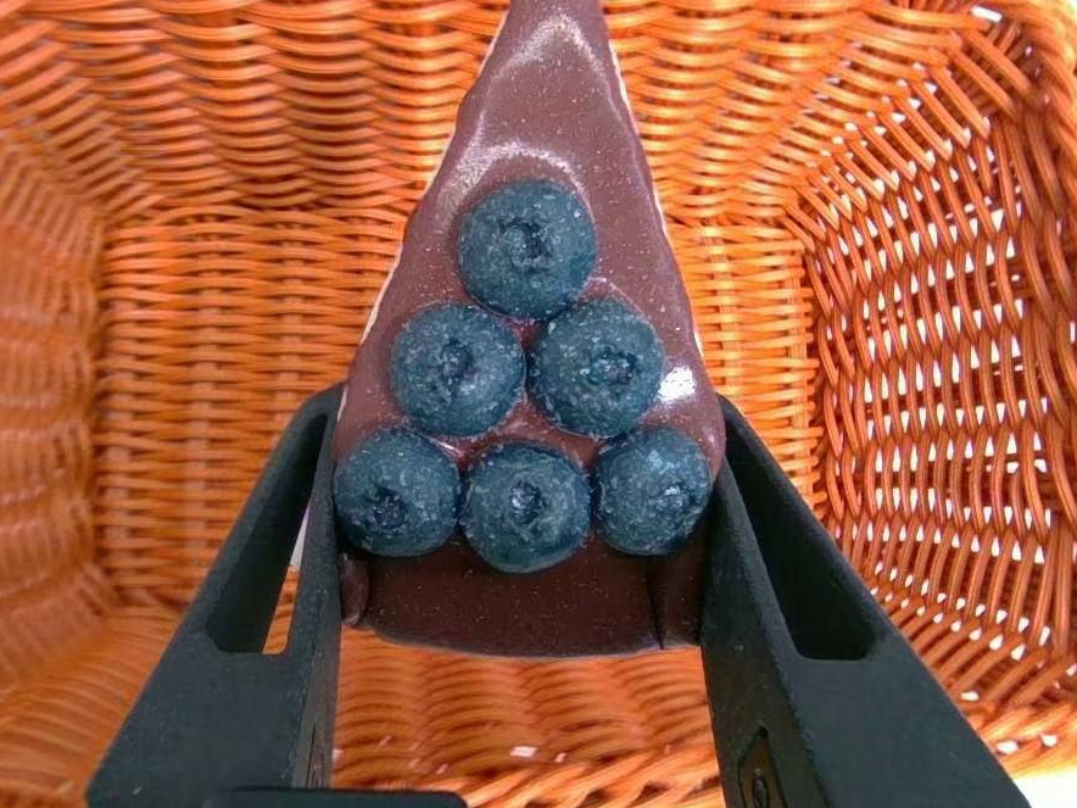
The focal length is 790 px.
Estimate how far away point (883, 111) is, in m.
0.218
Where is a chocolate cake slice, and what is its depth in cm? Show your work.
Location: (526, 369)
Edges: (368, 327), (693, 327)
Apparent span = 693 − 368 = 325 px
Actual span ≈ 3.7 cm
Depth = focal length × actual span / apparent span = 790 × 3.7 / 325 = 9.0 cm
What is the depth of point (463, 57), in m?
0.199
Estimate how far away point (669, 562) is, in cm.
9.4
